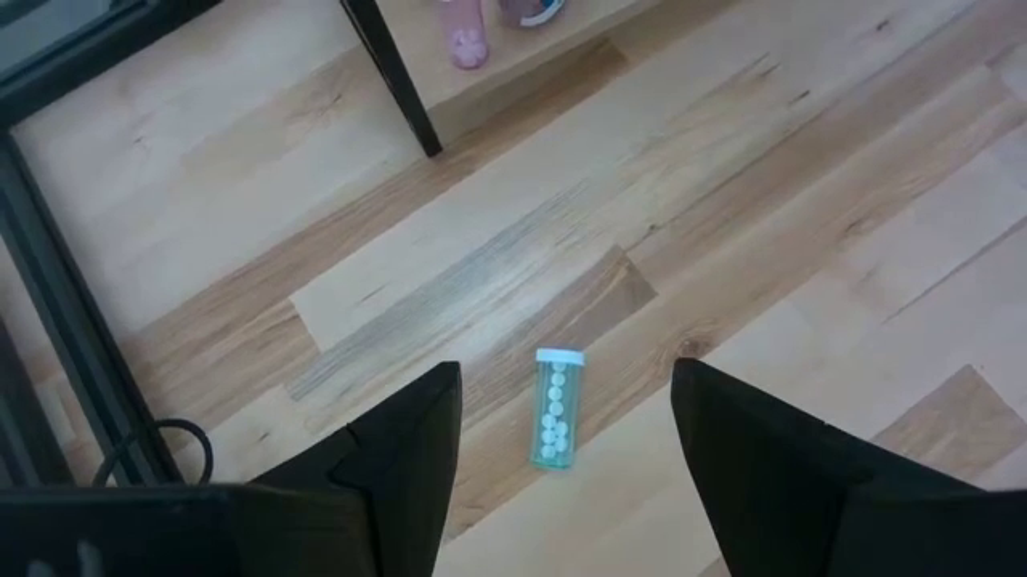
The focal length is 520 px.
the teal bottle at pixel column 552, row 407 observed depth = 0.284 metres
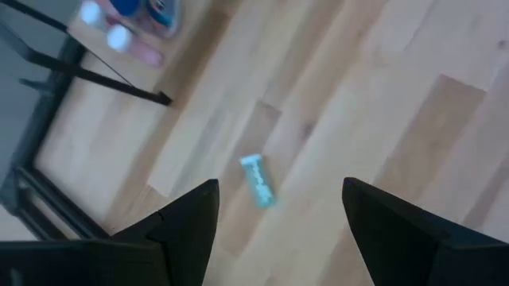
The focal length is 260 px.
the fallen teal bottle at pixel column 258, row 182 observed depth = 0.316 metres
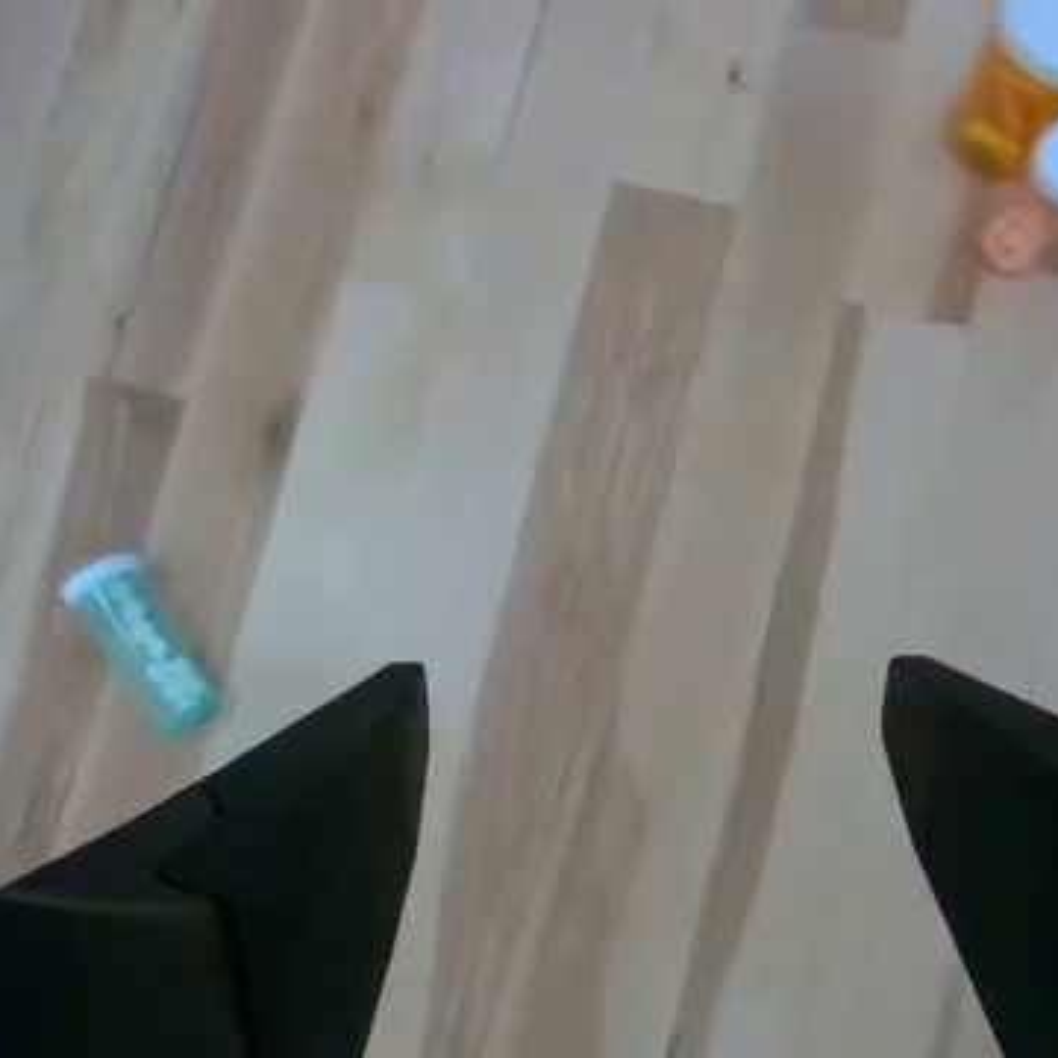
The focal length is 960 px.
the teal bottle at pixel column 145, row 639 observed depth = 0.325 metres
